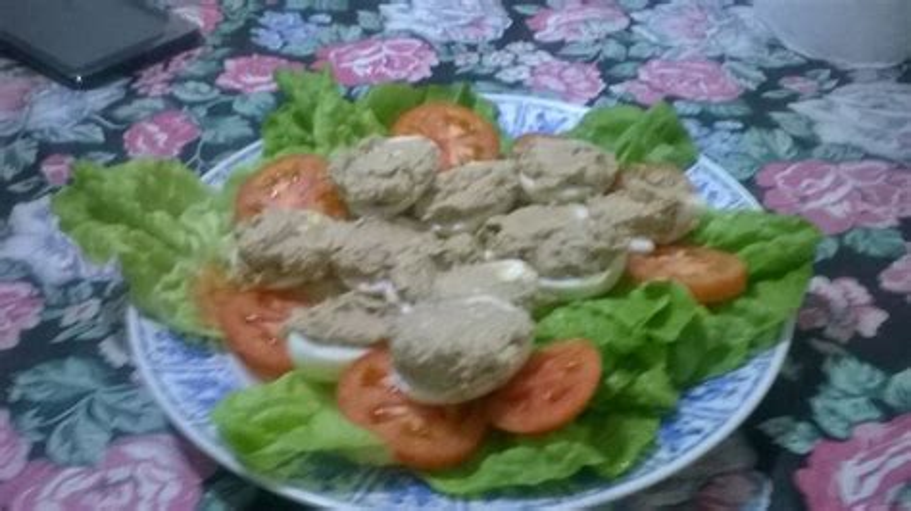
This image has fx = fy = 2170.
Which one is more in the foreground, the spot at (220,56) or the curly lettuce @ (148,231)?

curly lettuce @ (148,231)

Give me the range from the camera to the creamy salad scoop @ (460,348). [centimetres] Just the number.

80

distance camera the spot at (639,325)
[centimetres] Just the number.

84

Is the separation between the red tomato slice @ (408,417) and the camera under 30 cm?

no

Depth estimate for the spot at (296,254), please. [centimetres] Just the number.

88

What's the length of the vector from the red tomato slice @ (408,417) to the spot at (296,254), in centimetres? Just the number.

10

